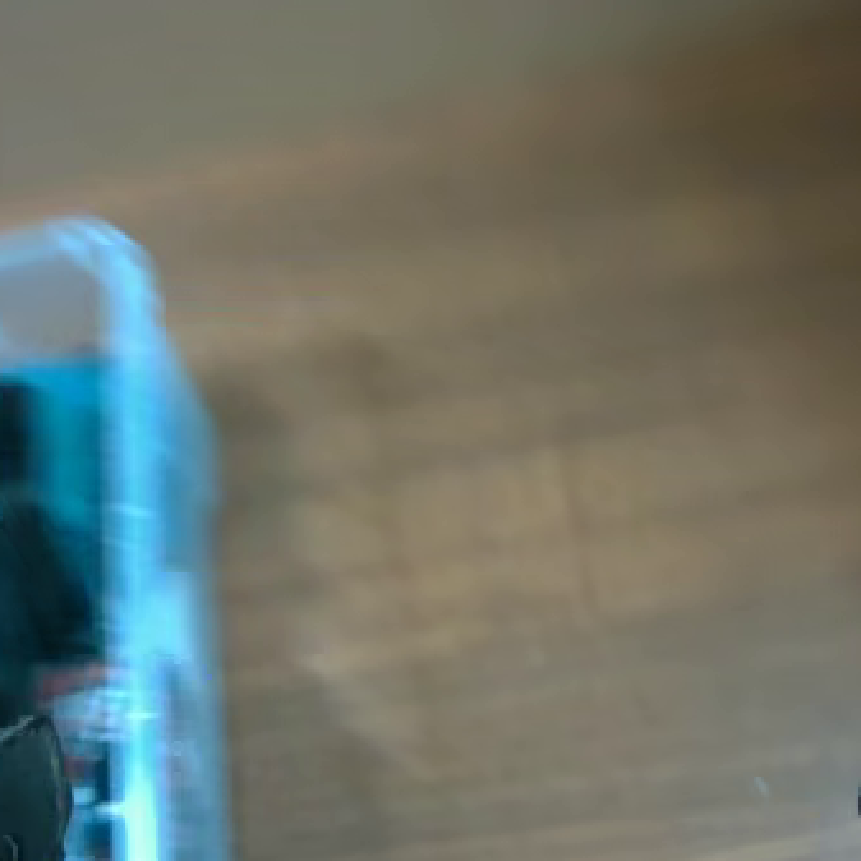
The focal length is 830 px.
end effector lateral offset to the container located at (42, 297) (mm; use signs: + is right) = -227
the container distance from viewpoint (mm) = 418
